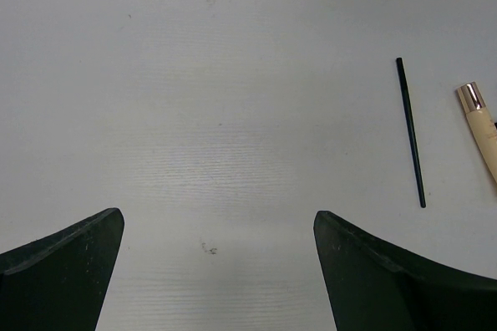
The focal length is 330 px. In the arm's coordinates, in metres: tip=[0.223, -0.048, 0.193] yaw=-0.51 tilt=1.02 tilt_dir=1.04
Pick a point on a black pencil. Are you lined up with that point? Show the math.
Black pencil: pixel (399, 60)
Spot straight below the gripper: (220, 220)
Gap right in the picture ≈ 0.194 m
Gap up in the picture ≈ 0.171 m
Picture right, in the arm's axes = (cos(yaw), sin(yaw)) = (cos(-0.51), sin(-0.51)) = (0.873, -0.488)
Picture up, in the arm's axes = (-sin(yaw), cos(yaw)) = (0.488, 0.873)
Move = gap right * picture right + gap up * picture up = 0.194 * (0.873, -0.488) + 0.171 * (0.488, 0.873) = (0.253, 0.055) m
Goal = tip + move = (0.223, -0.048) + (0.253, 0.055) = (0.476, 0.007) m
Distance to move = sqrt(0.253^2 + 0.055^2) = 0.259 m
Lined up (within 0.02 m)? 0.259 >= 0.02, so no
